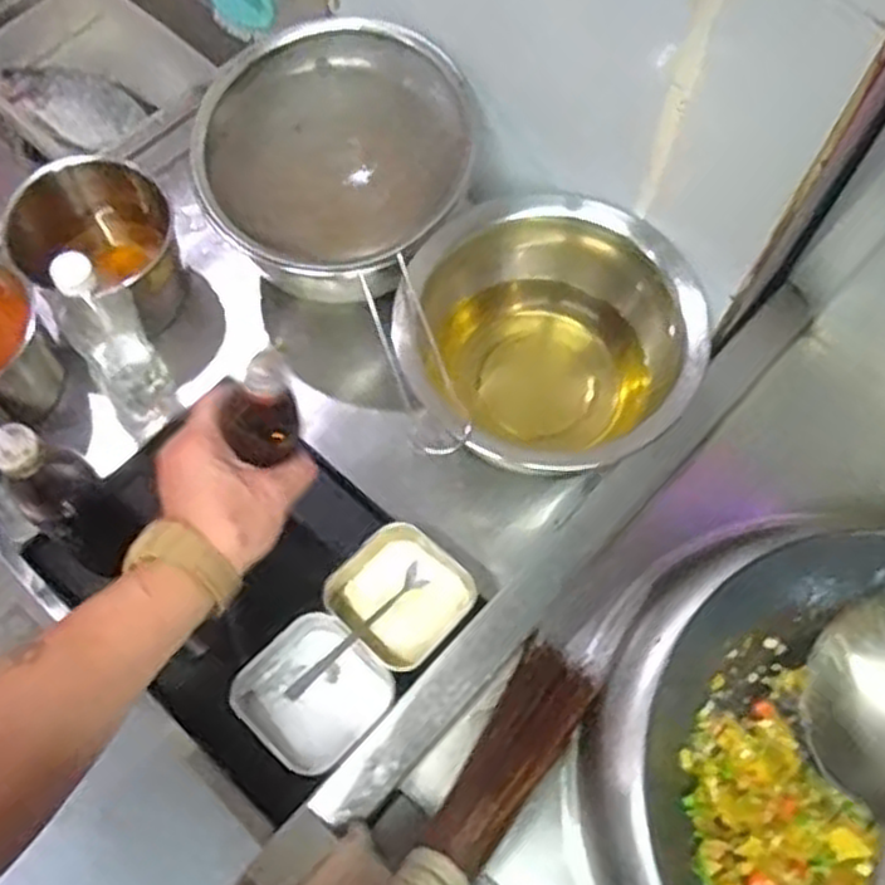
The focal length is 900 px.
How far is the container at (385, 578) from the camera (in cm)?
78.4
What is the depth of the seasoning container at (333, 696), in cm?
75.7
